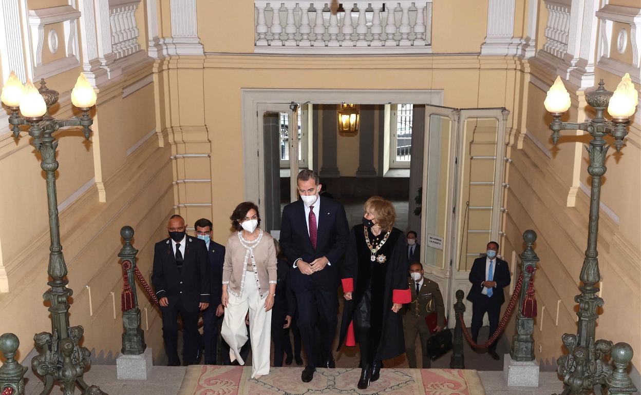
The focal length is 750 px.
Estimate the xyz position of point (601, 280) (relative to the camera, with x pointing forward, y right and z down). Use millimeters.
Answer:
(6945, 2588, 765)

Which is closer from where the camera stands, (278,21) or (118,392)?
(118,392)

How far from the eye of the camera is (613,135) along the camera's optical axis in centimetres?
532

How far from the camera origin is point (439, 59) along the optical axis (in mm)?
10992

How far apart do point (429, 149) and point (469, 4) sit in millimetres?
2142

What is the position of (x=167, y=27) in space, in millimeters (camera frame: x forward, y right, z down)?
(10938, -2218, -2472)

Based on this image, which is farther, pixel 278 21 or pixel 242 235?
pixel 278 21

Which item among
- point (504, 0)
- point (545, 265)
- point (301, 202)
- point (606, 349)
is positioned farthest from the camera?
point (504, 0)

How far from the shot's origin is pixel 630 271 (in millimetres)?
6168

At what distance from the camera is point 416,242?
12266 mm

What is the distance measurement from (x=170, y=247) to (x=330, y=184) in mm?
11565

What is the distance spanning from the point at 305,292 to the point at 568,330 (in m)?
2.86

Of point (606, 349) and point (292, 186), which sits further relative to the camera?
point (292, 186)

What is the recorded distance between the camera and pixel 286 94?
1138 cm

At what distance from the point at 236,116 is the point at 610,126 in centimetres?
688

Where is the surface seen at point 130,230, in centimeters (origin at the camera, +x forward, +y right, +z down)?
(689, -174, 30)

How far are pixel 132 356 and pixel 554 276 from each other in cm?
459

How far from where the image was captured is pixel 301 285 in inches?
261

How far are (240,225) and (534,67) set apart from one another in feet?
17.9

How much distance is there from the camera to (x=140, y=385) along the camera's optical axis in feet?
21.4

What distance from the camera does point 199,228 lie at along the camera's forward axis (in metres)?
8.21

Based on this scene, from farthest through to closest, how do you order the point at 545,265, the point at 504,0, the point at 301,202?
the point at 504,0 → the point at 545,265 → the point at 301,202

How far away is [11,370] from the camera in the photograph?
16.5 ft
